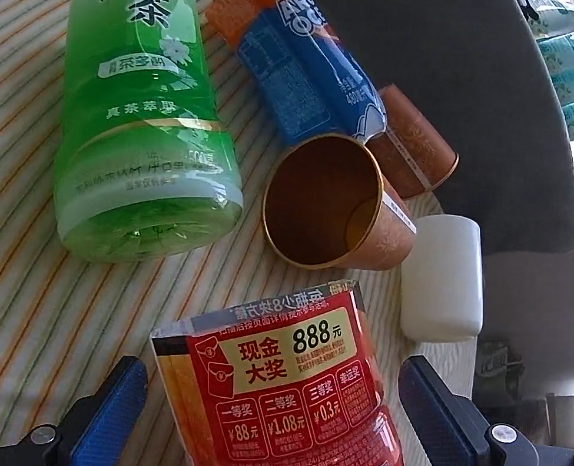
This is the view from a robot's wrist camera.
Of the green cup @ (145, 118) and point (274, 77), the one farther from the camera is point (274, 77).
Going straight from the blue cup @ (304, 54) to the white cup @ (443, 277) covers 183 millimeters.
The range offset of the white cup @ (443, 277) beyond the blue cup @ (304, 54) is 73 millimeters.
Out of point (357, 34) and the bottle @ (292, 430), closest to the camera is the bottle @ (292, 430).
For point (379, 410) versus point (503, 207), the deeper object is point (503, 207).
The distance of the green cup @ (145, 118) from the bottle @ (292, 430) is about 95 millimeters.
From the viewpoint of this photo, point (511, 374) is 718 millimeters away.
